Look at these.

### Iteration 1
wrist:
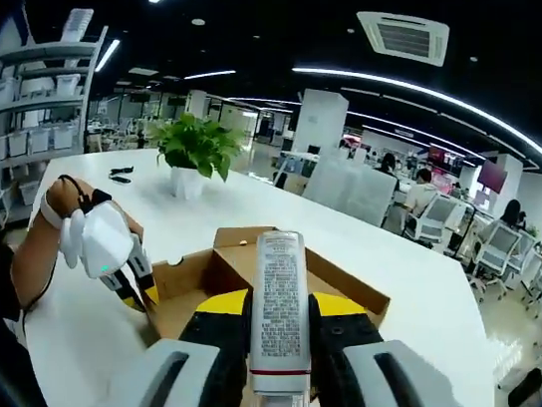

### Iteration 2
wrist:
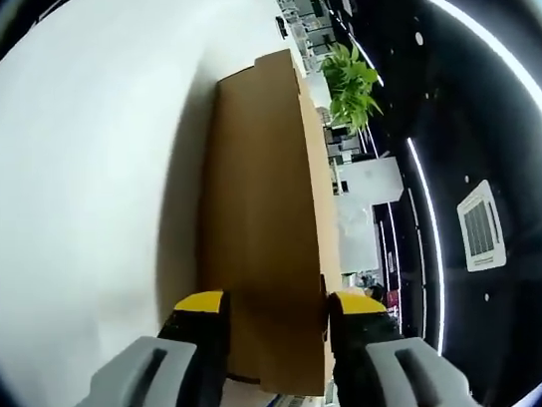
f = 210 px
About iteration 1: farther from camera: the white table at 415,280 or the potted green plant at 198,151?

the potted green plant

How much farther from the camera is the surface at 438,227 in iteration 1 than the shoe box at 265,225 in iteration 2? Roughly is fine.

177 centimeters

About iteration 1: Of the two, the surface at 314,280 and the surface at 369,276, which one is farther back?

the surface at 369,276

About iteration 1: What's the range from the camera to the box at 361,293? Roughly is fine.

33 centimeters

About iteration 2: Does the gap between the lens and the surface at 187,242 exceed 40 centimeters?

no

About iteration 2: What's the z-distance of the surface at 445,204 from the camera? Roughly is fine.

269 centimeters

